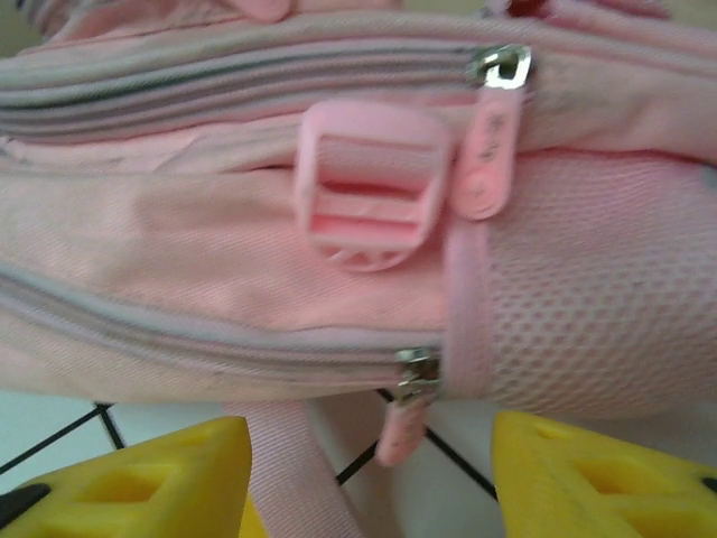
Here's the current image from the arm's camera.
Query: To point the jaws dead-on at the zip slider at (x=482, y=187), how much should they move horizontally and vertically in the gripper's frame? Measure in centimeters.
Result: right by 3 centimeters, then up by 4 centimeters
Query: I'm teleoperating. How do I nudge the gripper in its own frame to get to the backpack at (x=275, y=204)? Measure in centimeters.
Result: left by 2 centimeters, then up by 4 centimeters, then forward by 4 centimeters
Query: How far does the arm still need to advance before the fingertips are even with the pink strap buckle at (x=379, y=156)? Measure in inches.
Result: 1 inch
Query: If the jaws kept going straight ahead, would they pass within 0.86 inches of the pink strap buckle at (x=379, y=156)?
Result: no
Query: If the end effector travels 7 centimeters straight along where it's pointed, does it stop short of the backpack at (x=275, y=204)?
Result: no
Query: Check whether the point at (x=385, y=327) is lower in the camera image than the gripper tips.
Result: no
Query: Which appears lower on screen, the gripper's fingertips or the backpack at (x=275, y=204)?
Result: the gripper's fingertips
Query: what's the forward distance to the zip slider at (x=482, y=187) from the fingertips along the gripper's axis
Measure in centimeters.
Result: 4 centimeters
